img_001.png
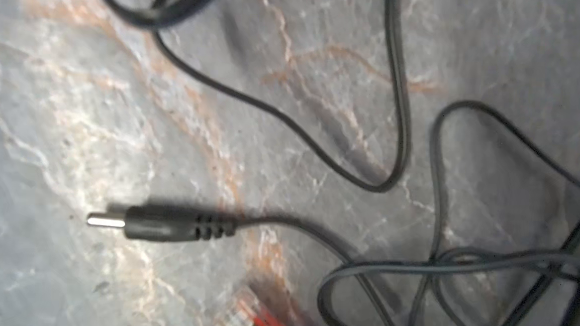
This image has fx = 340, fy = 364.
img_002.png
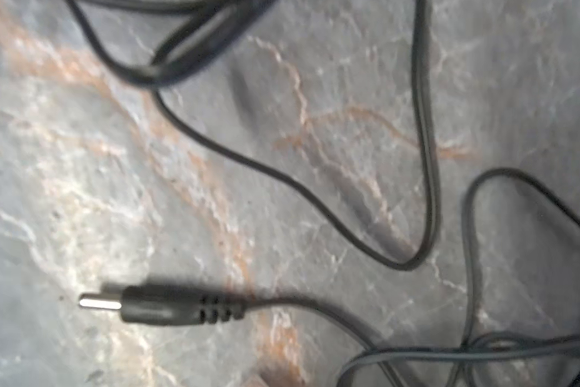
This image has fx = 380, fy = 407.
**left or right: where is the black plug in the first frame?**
left

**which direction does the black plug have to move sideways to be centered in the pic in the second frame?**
right

